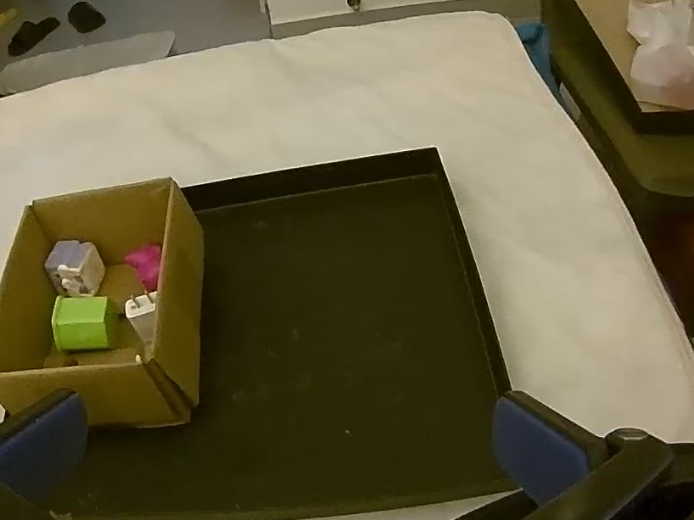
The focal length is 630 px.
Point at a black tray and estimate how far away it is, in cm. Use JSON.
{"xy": [352, 373], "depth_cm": 49.7}
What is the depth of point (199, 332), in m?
0.552
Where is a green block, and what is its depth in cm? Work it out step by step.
Location: (83, 320)
Opposite edges: (82, 297), (84, 350)
Span in pixels = √((84 - 82)² + (350 - 297)²) = 53 px
Actual span ≈ 4.6 cm
Distance from the camera = focal length · actual span / span in pixels = 630 · 4.6 / 53 = 54.7 cm
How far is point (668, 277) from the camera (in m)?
0.751
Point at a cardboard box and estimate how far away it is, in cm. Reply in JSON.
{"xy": [131, 385], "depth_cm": 42.9}
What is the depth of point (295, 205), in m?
0.644
